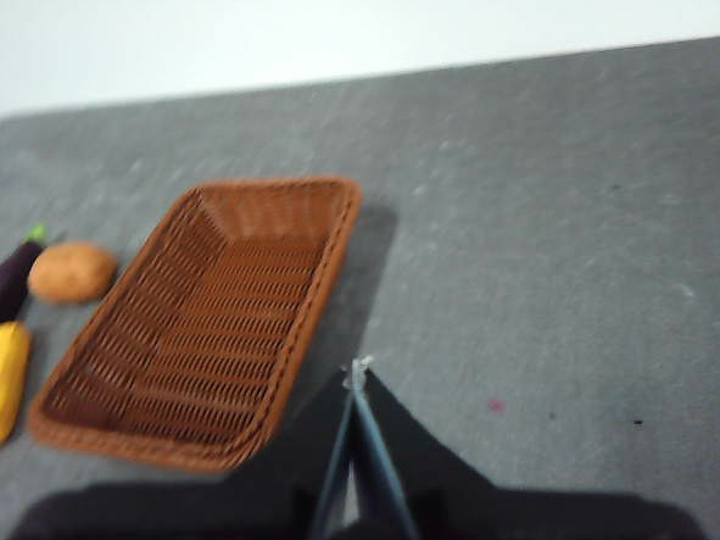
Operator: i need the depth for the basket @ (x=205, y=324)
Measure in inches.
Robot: About 19.2 inches
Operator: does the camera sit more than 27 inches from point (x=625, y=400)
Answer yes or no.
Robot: No
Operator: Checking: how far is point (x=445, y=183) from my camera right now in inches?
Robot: About 22.5 inches
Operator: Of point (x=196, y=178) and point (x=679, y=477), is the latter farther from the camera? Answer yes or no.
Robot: No
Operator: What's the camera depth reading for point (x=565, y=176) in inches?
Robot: About 21.1 inches
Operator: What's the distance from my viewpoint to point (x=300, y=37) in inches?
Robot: About 30.2 inches
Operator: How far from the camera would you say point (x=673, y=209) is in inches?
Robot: About 18.7 inches
